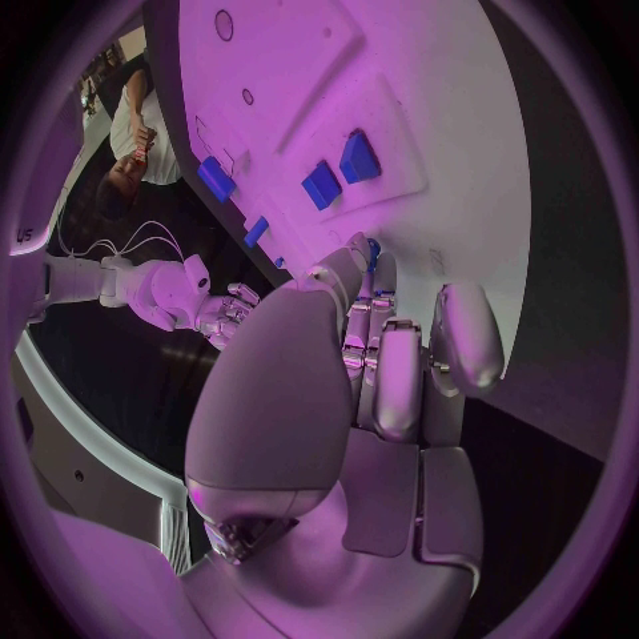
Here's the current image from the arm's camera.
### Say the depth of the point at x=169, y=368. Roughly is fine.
94cm

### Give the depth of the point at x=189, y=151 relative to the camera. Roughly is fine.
24cm

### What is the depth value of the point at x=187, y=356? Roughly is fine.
101cm

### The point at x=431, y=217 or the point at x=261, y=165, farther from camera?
the point at x=261, y=165

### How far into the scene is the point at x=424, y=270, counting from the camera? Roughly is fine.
12cm

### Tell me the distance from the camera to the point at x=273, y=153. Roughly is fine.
13cm

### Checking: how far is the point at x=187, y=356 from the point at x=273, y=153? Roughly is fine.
129cm

